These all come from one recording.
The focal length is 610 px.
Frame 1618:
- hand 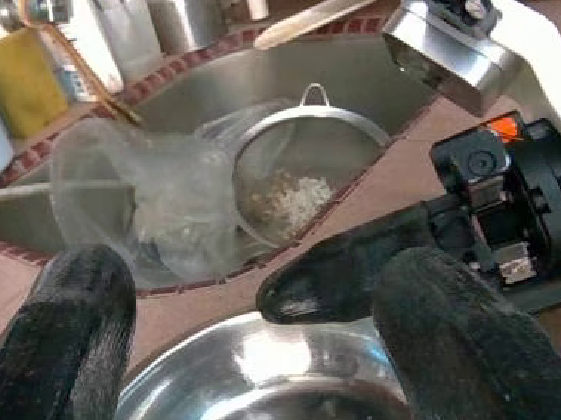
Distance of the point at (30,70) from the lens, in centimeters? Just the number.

56.7

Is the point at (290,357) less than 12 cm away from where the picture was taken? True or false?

false

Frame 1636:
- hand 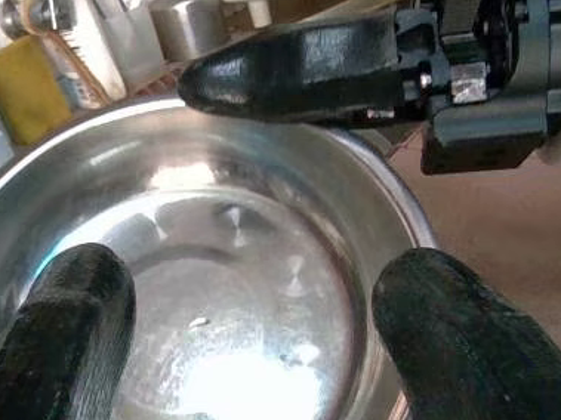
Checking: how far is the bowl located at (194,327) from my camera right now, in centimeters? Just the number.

19.8

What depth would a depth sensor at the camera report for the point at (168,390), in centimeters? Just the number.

18.6

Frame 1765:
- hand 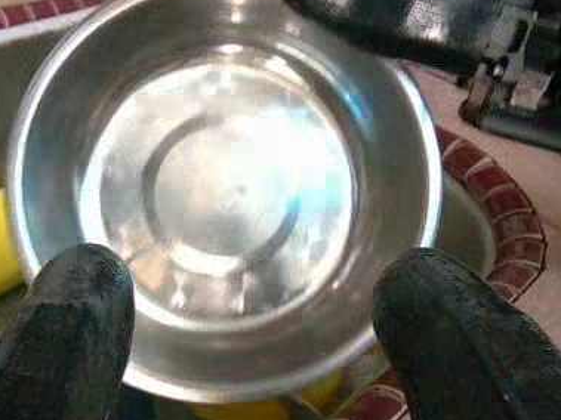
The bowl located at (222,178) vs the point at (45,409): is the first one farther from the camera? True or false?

true

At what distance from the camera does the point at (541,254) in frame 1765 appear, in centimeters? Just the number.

25.5

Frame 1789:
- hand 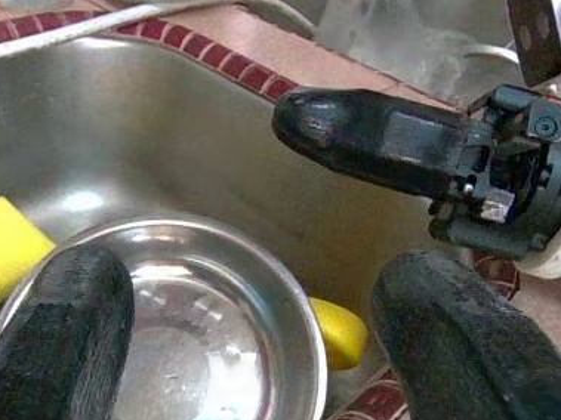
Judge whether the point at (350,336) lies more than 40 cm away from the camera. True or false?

false

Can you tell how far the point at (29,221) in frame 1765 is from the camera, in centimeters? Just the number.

20.3

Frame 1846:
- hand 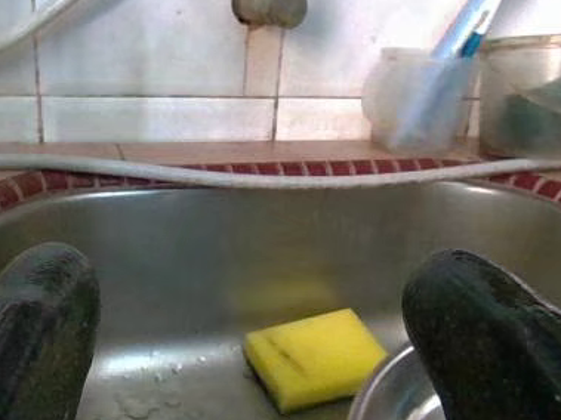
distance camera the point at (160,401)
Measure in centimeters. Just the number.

40.8

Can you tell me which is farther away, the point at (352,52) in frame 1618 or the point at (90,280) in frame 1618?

point at (352,52) in frame 1618

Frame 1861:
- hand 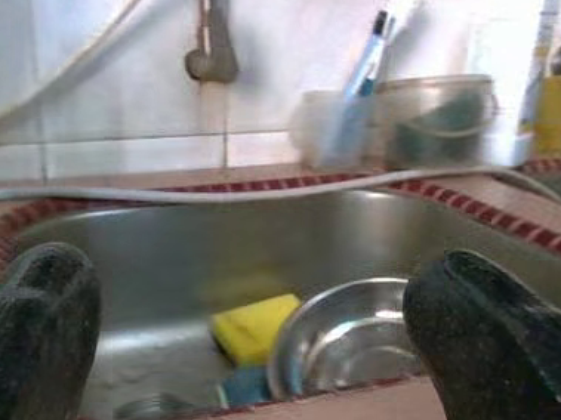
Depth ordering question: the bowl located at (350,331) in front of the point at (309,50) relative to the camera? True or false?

true

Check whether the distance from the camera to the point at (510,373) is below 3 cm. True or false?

false

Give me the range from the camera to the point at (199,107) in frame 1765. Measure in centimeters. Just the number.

23.4

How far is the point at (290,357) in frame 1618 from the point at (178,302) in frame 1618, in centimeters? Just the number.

8.3

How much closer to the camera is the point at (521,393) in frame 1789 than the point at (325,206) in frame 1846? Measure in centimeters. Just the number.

37.3

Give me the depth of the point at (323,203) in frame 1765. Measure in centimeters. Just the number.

22.7

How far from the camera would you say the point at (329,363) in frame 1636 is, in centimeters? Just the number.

18.2

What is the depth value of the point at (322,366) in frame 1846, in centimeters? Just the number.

42.7

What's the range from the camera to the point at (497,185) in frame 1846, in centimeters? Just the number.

47.2

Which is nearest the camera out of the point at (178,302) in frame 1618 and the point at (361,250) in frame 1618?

point at (361,250) in frame 1618

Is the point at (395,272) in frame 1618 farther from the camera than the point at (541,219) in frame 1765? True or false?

false

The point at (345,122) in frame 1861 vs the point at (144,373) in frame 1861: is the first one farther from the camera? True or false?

true

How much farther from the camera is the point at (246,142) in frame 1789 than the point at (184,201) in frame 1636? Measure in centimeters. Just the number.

18.2

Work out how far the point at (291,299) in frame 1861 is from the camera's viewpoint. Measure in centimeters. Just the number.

60.8

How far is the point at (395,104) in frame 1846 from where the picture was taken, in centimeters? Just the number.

48.2

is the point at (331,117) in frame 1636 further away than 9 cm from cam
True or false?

true

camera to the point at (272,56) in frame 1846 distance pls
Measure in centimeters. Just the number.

48.2

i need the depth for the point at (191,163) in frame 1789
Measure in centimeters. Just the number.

43.6

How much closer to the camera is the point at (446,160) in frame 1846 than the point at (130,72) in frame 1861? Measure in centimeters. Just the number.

7.7

